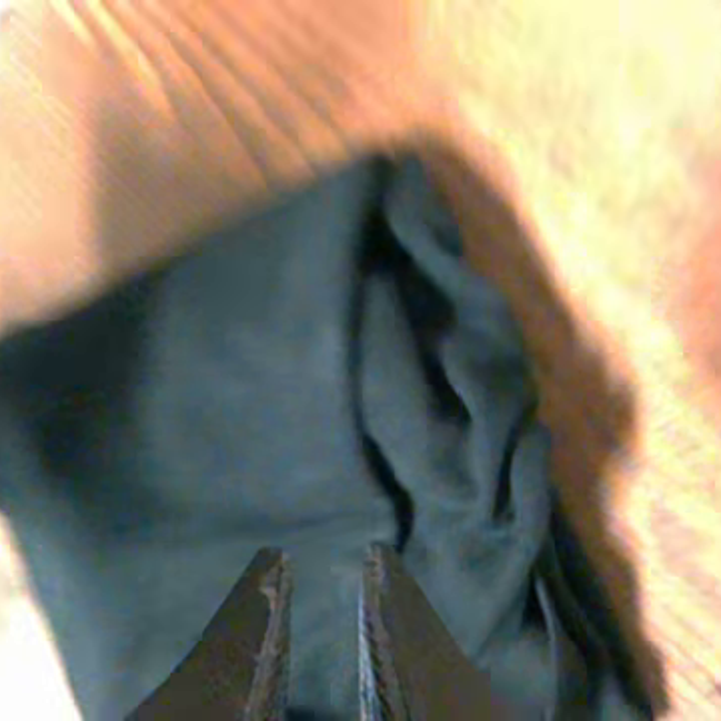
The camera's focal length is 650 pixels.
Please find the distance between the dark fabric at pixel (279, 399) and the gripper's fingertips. about 144 mm
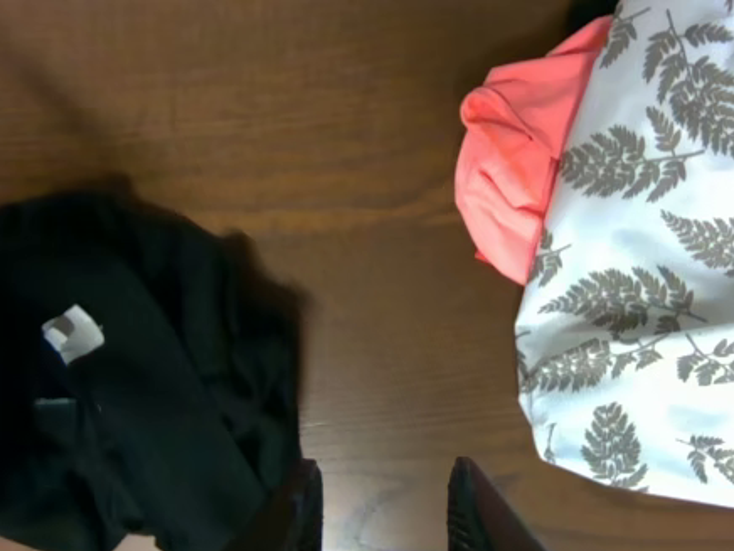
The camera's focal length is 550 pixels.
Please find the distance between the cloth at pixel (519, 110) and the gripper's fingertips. about 313 mm
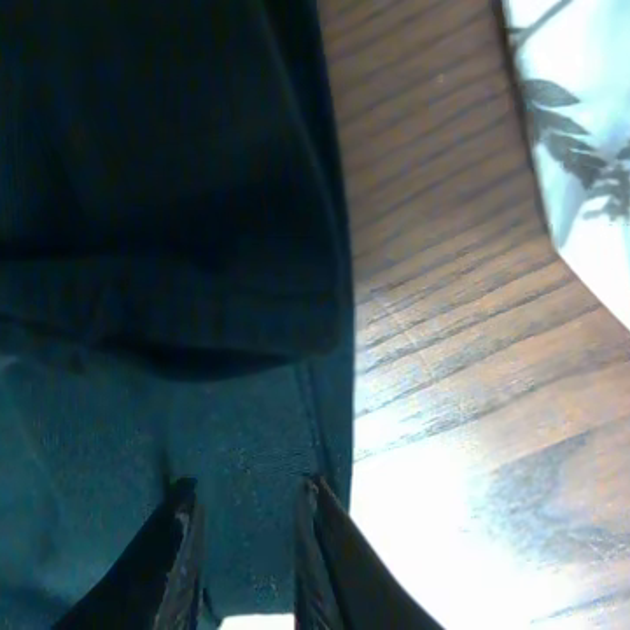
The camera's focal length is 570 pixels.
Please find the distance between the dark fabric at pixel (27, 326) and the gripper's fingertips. about 62 mm
